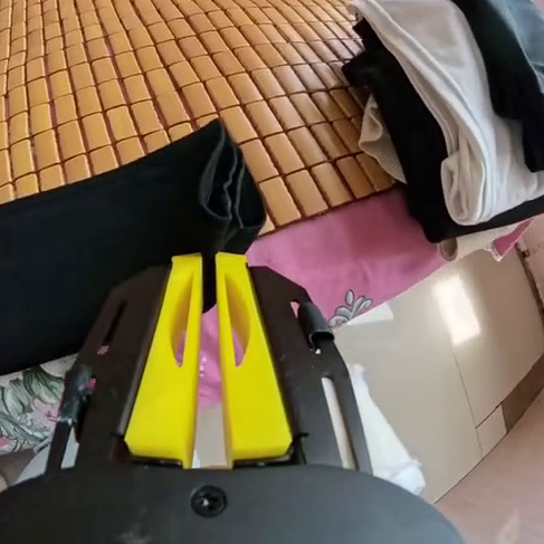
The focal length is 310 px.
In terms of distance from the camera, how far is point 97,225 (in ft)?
0.665

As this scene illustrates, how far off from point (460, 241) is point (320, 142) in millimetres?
153

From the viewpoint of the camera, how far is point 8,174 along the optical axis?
0.651 feet

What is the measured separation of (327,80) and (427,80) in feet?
0.408

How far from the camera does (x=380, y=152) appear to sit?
0.269 m

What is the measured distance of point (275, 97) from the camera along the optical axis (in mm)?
272

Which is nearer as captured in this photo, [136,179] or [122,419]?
[122,419]

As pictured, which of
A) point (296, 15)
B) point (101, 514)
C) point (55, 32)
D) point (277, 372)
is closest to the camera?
point (101, 514)

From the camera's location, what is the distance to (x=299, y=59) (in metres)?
0.296

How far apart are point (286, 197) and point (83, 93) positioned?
0.220m

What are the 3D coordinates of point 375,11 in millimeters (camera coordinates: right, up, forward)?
(108, 234, 224)

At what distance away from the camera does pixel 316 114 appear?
277 mm

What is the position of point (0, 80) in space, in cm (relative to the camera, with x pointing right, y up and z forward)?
(-28.7, 21.1, 21.4)

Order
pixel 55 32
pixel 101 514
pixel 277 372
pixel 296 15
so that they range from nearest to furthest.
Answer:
pixel 101 514 < pixel 277 372 < pixel 55 32 < pixel 296 15

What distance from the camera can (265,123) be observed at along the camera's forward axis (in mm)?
261

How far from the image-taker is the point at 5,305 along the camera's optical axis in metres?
0.172

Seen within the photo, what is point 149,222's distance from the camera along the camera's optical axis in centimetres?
21.3

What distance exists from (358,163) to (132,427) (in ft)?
0.899

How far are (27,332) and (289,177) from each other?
23.8cm

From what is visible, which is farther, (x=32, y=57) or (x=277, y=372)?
(x=32, y=57)

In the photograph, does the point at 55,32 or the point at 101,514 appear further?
the point at 55,32

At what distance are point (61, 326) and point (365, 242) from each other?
24.9 cm

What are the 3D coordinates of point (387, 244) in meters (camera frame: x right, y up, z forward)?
(0.103, 0.024, 0.272)
